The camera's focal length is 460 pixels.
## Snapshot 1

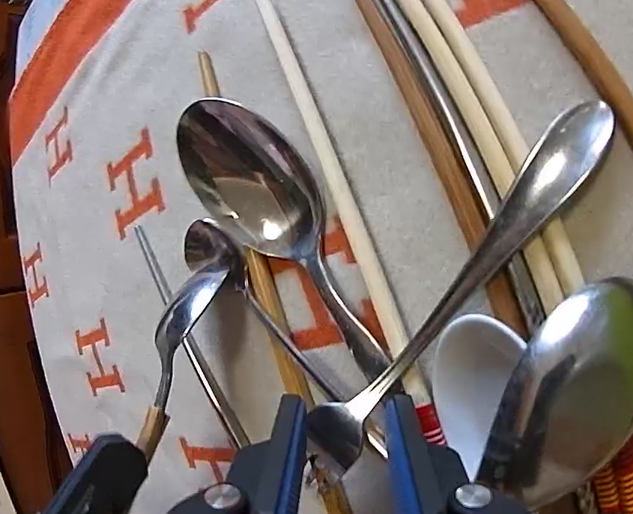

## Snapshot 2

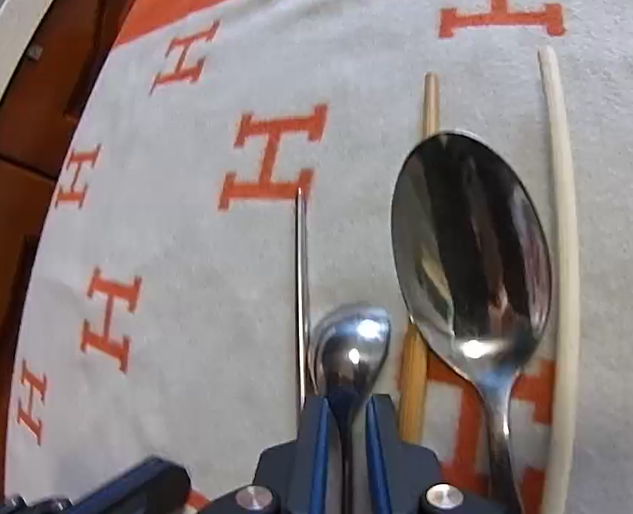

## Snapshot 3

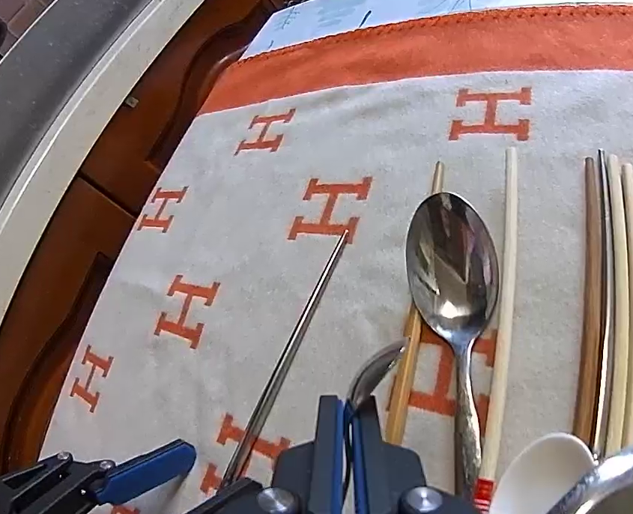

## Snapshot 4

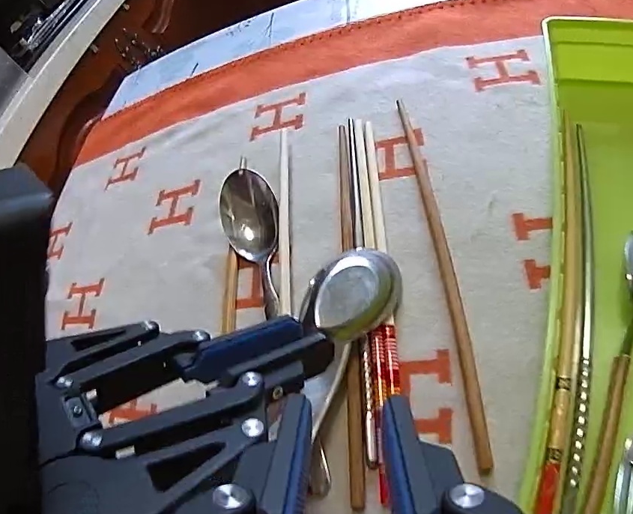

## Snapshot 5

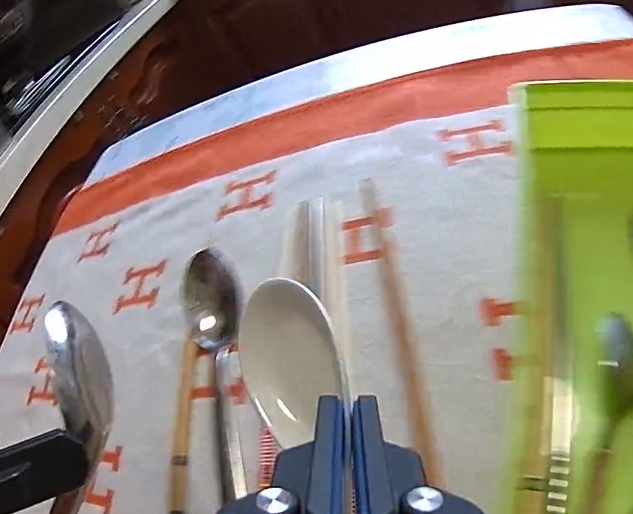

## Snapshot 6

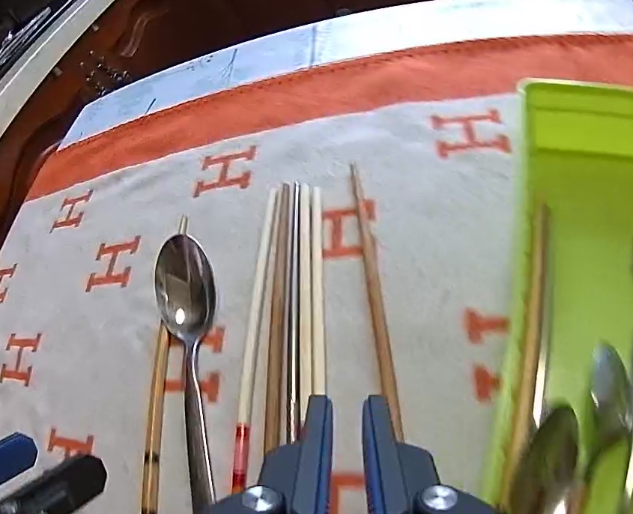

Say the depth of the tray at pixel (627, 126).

Somewhere near 8.2 inches.

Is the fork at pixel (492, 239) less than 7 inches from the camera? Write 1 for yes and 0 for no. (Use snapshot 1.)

1

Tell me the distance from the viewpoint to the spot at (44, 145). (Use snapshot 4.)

That's 20.2 inches.

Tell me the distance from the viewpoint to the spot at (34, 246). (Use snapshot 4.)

I'd estimate 3.2 inches.

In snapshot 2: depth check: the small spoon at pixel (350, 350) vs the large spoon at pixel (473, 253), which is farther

The small spoon, it's more distant.

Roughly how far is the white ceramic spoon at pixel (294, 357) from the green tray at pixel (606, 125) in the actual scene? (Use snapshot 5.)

It's about 9.1 inches.

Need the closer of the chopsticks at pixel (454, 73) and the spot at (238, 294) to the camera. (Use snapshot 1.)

The chopsticks at pixel (454, 73), by the look of it.

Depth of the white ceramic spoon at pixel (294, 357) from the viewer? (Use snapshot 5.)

Depth: 5.6 inches.

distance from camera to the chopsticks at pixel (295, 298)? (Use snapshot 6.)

Depth: 9.5 inches.

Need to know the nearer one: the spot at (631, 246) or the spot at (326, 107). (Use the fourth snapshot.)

The spot at (631, 246) is closer to the camera.

